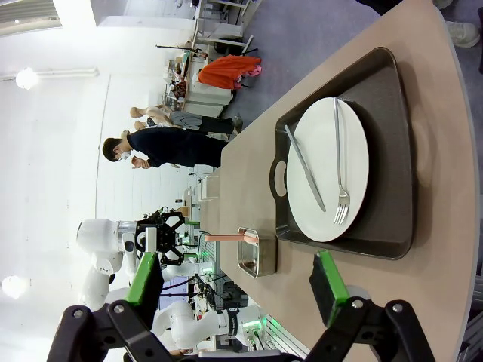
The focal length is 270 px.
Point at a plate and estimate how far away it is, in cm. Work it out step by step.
Position in the image: (314, 133)
Opposite edges: (319, 240), (333, 113)
Span in the image = √((333 - 319)² + (240 - 113)²) = 128 px
Actual span ≈ 23.0 cm
Distance from the camera = focal length × actual span / span in the image = 270 × 23.0 / 128 = 48.5 cm
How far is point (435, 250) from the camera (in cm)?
26.5
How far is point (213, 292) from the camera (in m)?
2.240
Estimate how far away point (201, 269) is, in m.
2.317
